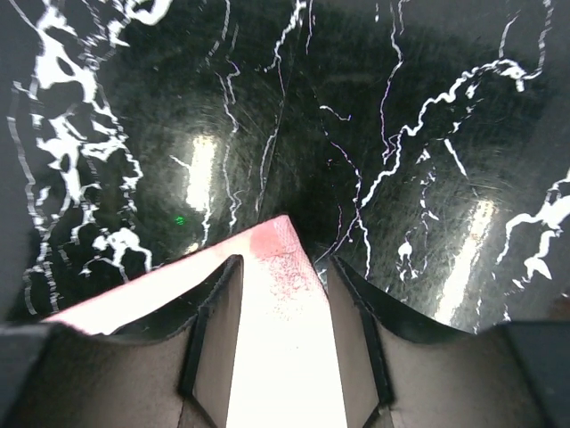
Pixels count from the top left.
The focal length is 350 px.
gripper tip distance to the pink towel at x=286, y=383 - 77 millimeters
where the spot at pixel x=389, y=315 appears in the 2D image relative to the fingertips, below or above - below
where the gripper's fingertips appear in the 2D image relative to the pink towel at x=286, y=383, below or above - above
